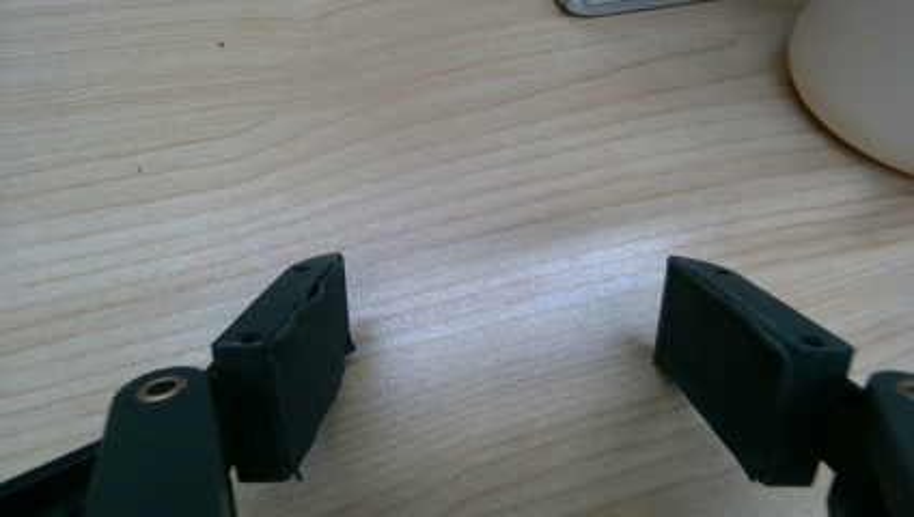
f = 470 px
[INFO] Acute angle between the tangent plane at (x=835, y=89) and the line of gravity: 2°
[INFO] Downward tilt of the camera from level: 61°
